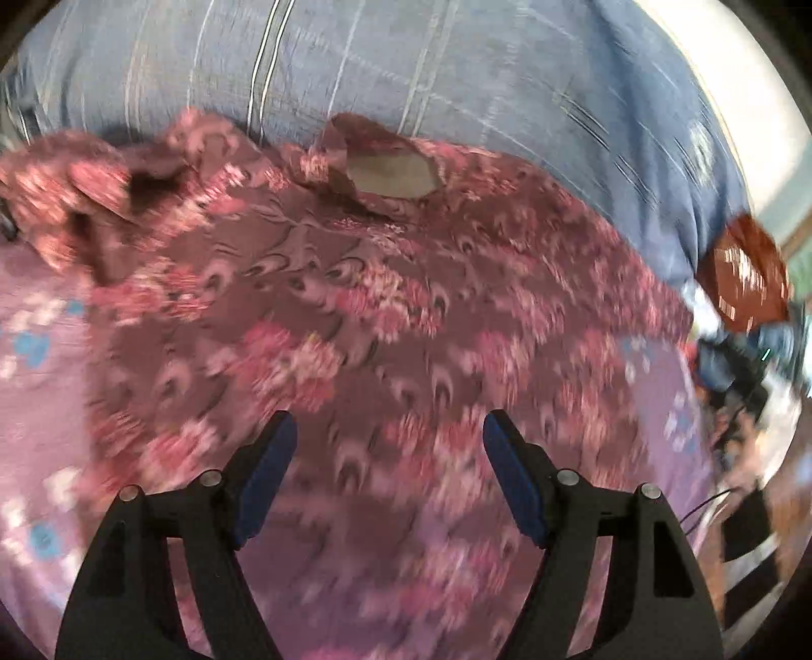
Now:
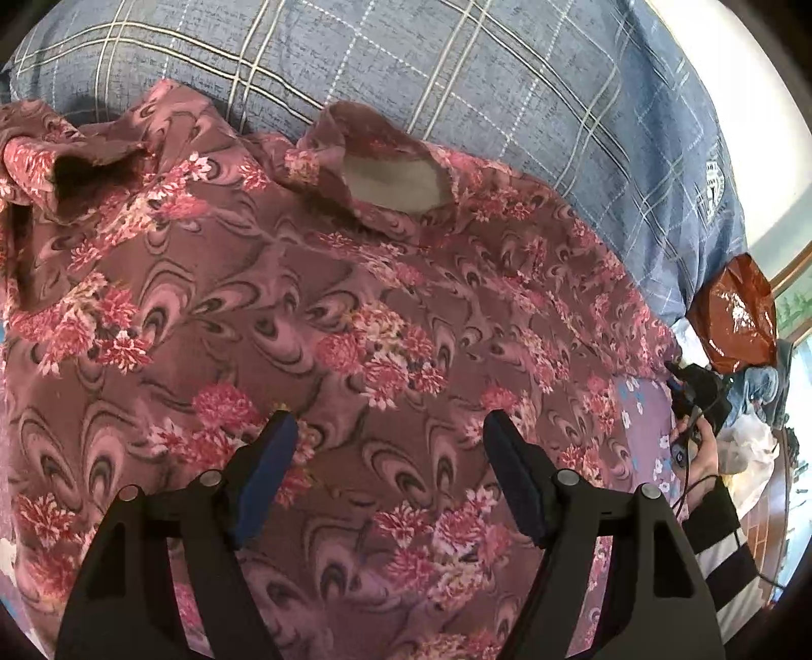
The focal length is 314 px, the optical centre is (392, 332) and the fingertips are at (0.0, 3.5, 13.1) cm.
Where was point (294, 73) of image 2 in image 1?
[298, 93]
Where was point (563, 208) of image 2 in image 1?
[546, 181]
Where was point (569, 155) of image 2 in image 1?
[547, 133]
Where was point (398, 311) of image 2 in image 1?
[398, 270]
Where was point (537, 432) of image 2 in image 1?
[531, 371]
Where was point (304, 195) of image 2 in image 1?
[318, 191]
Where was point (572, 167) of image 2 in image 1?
[552, 143]
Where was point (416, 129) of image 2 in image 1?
[405, 128]
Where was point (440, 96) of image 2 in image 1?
[423, 97]
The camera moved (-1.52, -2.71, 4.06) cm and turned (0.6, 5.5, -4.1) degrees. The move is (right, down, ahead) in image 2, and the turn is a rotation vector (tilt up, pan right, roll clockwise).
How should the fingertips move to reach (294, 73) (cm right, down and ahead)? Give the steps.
Match in image 1: (298, 93)
Lens distortion: too large to triangulate
Depth ≈ 14.9 cm
Right of the camera ≈ -6.6 cm
Down from the camera ≈ -17.4 cm
From the fingertips = (right, down, depth) − fingertips = (-6.6, -17.4, 14.9) − (0.0, 3.5, 13.1) = (-6.6, -20.9, 1.8) cm
Between the fingers? no
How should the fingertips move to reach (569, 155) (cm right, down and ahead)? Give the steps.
Match in image 1: (547, 133)
Lens distortion: significant, but it mostly cancels in the depth
Without the rotation = (547, 133) rotated by (-0.6, -5.5, 4.1) degrees = (523, 156)
Shift in x = 523 − 569 = -46 px
Pixels from centre = 523 − 392 = 131 px
Depth = (focal length × move right − pixels from centre × move ahead) / shift = (314 × (-1.52) − 131 × 4.06) / (-46) = (-477.28 − 531.86) / (-46) = -1009.14 / (-46) = 21.9 cm
Right of the camera ≈ 16.2 cm
Down from the camera ≈ -16.3 cm
From the fingertips = (right, down, depth) − fingertips = (16.2, -16.3, 21.9) − (0.0, 3.5, 13.1) = (16.2, -19.8, 8.8) cm
Between the fingers? no
